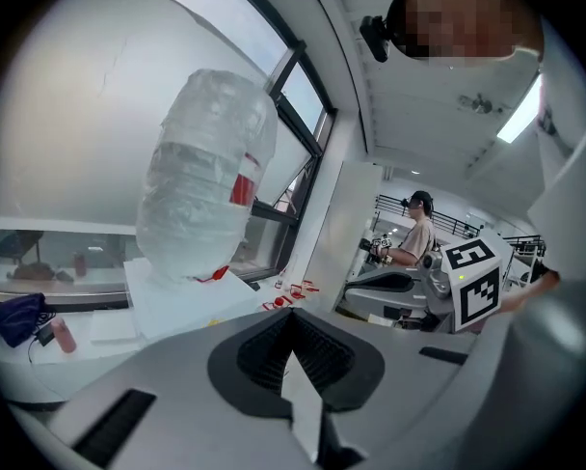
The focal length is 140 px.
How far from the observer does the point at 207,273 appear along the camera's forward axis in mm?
294

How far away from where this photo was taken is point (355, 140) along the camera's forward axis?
5.467 ft

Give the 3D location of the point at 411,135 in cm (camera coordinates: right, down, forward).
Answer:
(189.1, -160.9, 167.8)

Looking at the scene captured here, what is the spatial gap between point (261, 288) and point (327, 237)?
2.706 ft

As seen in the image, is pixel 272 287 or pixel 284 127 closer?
pixel 284 127

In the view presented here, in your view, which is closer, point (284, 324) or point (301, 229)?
point (284, 324)

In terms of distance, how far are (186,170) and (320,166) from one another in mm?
1645

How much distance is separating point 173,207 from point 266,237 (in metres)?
1.527

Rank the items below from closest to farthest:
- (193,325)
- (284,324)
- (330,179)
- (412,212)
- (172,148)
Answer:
(284,324) < (172,148) < (193,325) < (412,212) < (330,179)

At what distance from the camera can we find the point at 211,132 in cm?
19.2

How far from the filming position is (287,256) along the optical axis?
171.9 cm

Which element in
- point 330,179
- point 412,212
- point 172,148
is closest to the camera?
point 172,148

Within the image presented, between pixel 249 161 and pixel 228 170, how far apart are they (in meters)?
0.050

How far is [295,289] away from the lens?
1.248 meters

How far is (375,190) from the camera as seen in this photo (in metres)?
1.282

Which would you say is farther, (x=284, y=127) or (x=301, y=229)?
(x=301, y=229)

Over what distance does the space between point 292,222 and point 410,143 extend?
2.500 meters

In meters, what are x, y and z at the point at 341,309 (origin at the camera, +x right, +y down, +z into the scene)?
(0.744, 1.141, 2.026)

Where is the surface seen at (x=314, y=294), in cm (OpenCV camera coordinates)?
(21.1, 58.8, 135.8)

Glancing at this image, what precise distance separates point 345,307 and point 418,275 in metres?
2.255

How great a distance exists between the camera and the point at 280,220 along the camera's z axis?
4.762 feet

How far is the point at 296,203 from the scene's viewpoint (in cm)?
167.7

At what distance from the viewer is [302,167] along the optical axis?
161.6 centimetres
